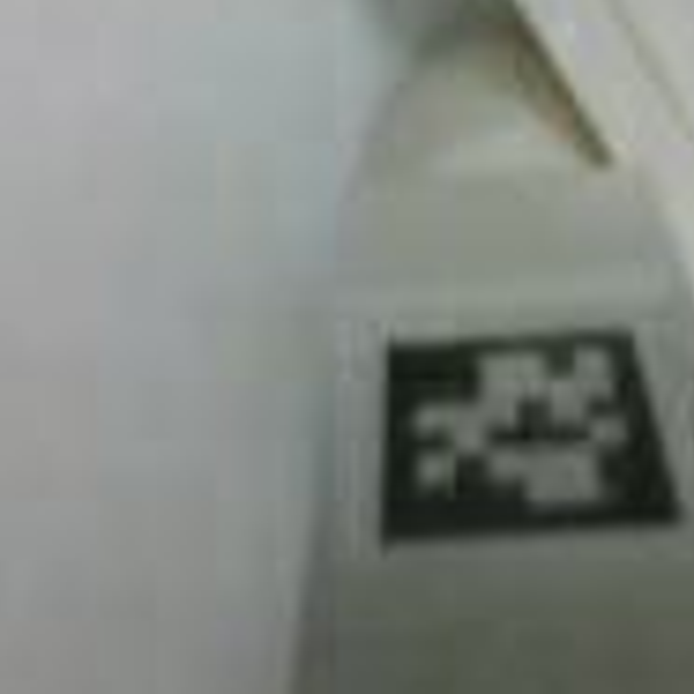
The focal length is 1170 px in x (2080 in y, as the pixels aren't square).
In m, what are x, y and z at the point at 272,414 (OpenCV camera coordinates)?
(-0.009, 0.005, 0.151)

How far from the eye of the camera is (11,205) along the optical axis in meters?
0.147

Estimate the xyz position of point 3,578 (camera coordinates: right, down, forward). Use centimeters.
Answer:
(-4.3, 1.6, 15.7)

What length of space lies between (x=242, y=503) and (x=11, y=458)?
2.9 cm

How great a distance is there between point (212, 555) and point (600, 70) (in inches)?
2.58

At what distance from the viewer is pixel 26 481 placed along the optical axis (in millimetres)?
154

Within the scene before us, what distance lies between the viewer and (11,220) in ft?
0.484

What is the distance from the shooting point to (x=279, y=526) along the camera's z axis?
15.4cm

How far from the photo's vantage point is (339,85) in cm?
14.2

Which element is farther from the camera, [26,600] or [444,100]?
[26,600]

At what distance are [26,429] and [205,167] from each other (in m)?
0.030

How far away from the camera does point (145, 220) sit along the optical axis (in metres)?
0.147

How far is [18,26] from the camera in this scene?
14.3 centimetres

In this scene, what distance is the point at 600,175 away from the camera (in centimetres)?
11.7

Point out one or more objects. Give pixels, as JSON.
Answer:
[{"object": "white peg", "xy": [533, 548]}]

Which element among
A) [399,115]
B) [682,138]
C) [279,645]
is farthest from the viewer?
[279,645]
